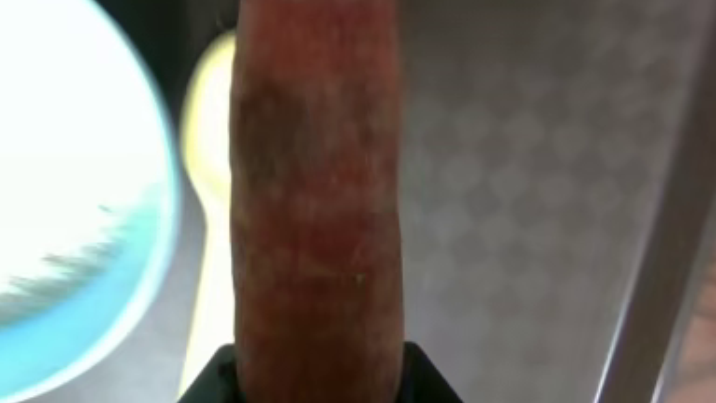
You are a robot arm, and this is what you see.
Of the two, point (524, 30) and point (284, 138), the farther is point (524, 30).
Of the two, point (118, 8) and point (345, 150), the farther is point (118, 8).
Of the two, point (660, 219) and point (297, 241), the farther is point (660, 219).
